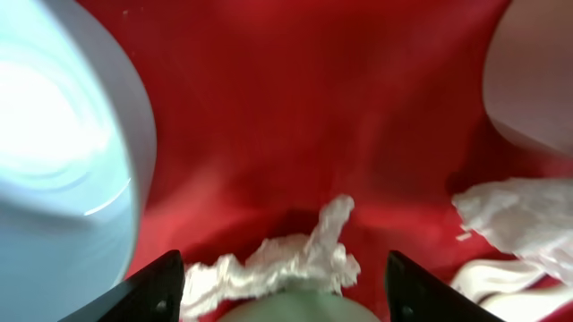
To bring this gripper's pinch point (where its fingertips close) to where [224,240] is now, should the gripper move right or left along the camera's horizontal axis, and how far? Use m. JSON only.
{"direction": "left", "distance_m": 0.028}

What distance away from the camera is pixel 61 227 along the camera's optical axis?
117 millimetres

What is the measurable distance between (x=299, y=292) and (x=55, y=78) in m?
0.12

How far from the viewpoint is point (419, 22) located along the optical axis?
10.1cm

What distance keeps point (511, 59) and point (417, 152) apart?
44 millimetres

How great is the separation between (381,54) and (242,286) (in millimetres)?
109

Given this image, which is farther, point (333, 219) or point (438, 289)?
point (333, 219)

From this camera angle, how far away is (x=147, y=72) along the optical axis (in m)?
0.10

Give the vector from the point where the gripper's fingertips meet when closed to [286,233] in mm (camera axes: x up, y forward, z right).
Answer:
(1, 38, 1)

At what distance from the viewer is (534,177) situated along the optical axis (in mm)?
129

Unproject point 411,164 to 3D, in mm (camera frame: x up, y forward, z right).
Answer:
(-1, 123, 53)

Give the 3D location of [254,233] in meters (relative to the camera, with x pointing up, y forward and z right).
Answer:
(-0.032, 0.132, -0.015)

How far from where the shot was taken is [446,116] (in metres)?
0.12

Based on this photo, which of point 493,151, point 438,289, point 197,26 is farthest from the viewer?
point 493,151

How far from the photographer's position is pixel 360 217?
0.13m

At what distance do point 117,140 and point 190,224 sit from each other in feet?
0.15

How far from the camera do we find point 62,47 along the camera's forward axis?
0.305 feet

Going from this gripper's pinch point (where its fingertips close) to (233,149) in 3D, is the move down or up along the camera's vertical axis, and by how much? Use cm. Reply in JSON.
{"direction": "up", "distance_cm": 3.9}

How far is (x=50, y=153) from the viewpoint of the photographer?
0.351 feet

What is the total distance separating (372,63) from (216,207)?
0.281 ft

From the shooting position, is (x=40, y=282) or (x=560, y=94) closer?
(x=560, y=94)

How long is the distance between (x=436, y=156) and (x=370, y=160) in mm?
29

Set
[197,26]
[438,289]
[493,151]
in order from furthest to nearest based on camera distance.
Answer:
[493,151]
[197,26]
[438,289]

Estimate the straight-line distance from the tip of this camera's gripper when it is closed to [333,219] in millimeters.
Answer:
28

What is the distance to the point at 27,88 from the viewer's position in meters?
0.10

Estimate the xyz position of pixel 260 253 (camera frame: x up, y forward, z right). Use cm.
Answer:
(-4.2, 13.2, -1.2)

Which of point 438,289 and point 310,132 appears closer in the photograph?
point 438,289
